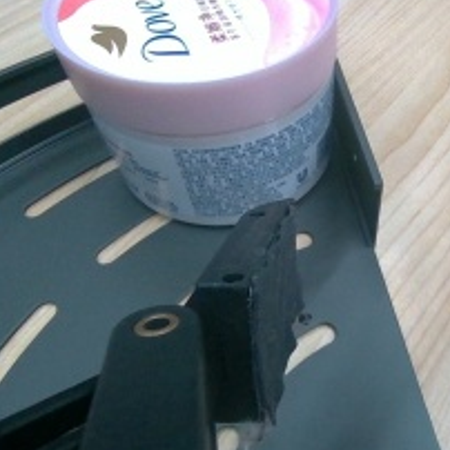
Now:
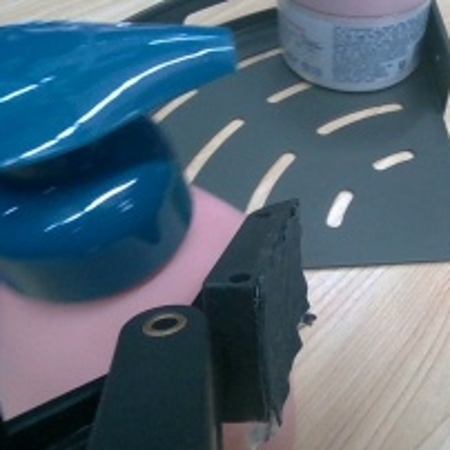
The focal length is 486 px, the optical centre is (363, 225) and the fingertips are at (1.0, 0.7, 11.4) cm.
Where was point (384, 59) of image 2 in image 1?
[270, 178]
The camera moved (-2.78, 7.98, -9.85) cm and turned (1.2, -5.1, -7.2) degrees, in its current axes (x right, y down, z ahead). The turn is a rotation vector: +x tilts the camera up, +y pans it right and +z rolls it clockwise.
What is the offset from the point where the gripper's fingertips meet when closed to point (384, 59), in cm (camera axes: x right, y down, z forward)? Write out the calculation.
Same point in image 1: (270, 178)
Lens distortion: small
Corrected for the turn = (270, 178) rotated by (-1.2, 5.1, 7.2) degrees = (320, 180)
Disparity in y = 180 - 59 = 121 px
Pixels from centre = 180 - 225 = -45 px
Depth = (focal length × move down - pixels from centre × move ahead) / disparity = (486 × 7.98 - (-45) × (-9.85)) / 121 = (3878.28 - 443.25) / 121 = 3435.03 / 121 = 28.4 cm
Right of the camera = (x - centre x) × depth / focal length = (384 - 363) × 28.4 / 486 = 1.2 cm
Down from the camera = (y - centre y) × depth / focal length = (59 - 225) × 28.4 / 486 = -9.7 cm
From the fingertips = (right, down, depth) - fingertips = (1.2, -9.7, 28.4) - (1.0, 0.7, 11.4) = (0.2, -10.4, 17.0) cm
Is that point where the fingertips would close? no
